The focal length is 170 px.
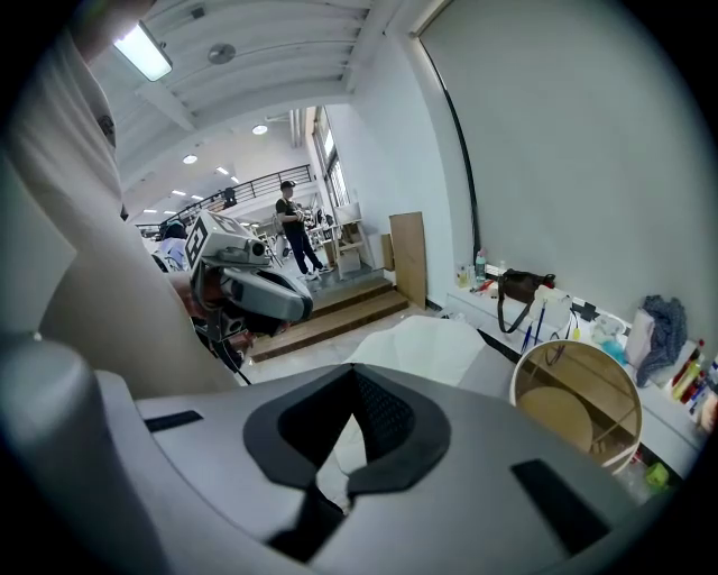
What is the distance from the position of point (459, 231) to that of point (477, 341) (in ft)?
2.75

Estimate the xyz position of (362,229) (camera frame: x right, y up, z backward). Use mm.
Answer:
(89, 749, -2345)

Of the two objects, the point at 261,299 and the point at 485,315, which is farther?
the point at 485,315

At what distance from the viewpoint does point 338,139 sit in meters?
2.62

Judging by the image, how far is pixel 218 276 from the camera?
0.508ft

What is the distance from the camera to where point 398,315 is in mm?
1693

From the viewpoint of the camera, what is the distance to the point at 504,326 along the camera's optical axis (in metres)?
0.82

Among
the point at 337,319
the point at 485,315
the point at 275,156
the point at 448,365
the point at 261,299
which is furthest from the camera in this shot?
the point at 275,156

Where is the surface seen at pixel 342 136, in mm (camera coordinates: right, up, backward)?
(-239, 2518, -2394)

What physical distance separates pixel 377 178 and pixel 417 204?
0.83m

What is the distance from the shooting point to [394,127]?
125.3cm

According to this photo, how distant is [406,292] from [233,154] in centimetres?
509.1

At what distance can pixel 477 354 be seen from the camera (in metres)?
0.60

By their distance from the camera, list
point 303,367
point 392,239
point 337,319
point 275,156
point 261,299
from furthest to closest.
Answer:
point 275,156, point 392,239, point 337,319, point 303,367, point 261,299

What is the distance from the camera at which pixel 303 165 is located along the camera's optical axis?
12.268ft

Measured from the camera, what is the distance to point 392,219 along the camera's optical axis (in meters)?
1.90

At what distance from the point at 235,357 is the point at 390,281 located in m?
1.88

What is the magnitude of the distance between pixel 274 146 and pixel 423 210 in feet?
14.41

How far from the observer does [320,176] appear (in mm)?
3746

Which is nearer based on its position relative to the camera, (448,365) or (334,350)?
(448,365)

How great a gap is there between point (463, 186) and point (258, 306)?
1.46 m

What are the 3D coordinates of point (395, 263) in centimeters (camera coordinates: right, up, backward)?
(49.0, 24.3, -211.0)

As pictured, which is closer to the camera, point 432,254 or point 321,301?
point 432,254
